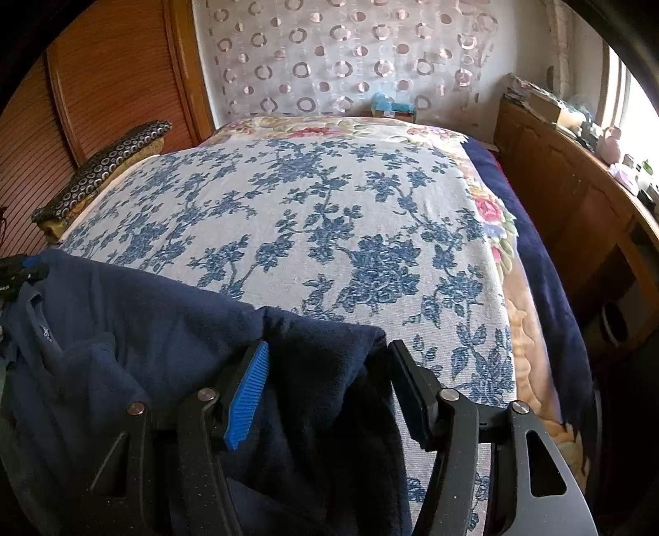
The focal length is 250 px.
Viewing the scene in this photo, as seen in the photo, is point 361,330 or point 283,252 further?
point 283,252

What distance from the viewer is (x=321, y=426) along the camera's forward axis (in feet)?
0.31

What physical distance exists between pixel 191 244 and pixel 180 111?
4.168ft

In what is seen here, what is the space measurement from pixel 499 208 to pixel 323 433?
2.237 feet

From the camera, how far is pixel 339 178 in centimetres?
22.7

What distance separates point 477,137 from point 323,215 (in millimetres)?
2066

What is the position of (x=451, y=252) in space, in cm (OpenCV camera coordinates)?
(8.2, -2.1, 16.1)

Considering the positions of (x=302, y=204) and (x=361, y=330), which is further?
(x=302, y=204)

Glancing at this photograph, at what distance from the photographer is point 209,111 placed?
1.72 m

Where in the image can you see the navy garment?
[173, 330]

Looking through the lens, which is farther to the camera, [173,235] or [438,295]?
[173,235]

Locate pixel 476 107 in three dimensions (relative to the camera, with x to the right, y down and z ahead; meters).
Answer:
(1.091, -1.303, 1.354)

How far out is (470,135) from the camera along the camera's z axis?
5.039ft

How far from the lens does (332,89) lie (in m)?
1.53

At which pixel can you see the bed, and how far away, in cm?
(330, 215), 19.2 cm

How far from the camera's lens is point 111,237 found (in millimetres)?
212

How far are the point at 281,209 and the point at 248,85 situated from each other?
2126 millimetres

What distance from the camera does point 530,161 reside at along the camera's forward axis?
1.07 meters

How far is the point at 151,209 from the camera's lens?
0.23m
